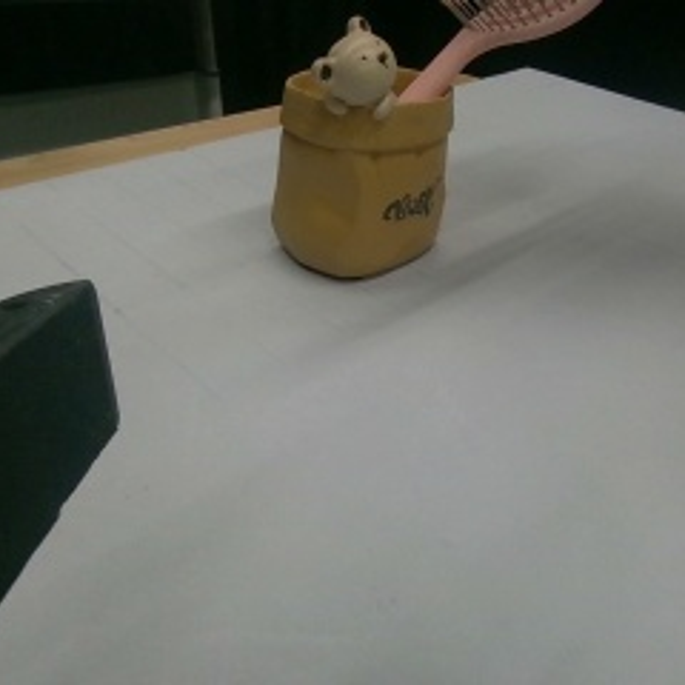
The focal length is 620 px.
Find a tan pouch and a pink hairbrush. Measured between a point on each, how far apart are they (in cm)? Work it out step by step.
Tan pouch: at (361, 189), depth ≈ 26.0 cm
Pink hairbrush: at (486, 35), depth ≈ 27.7 cm
Difference in the image plane ≈ 9.3 cm
Depth difference = 27.7 - 26.0 = 1.7 cm
Distance = sqrt(difference in the image plane^2 + depth difference^2) = sqrt(9.3^2 + 1.7^2) = 9.5 cm
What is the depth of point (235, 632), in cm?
15.0
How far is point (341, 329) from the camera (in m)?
0.255
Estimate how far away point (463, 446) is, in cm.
20.5
